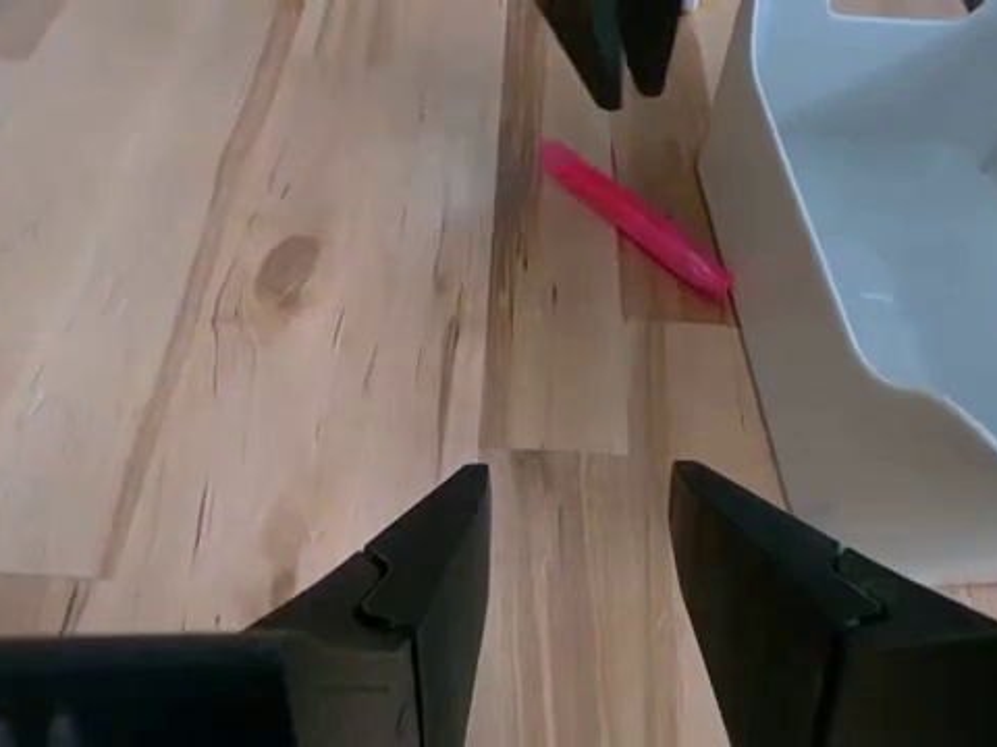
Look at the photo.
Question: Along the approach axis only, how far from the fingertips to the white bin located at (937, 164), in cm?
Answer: 19.2 cm.

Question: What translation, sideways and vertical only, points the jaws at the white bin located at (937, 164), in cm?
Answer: 15.9 cm right, 4.1 cm up.

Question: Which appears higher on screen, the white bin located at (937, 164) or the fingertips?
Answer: The white bin located at (937, 164).

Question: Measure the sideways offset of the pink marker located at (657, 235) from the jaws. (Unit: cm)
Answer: 3.5 cm right.

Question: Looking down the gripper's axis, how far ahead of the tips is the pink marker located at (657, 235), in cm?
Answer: 13.8 cm.

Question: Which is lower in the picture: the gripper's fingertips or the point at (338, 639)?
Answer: The point at (338, 639).

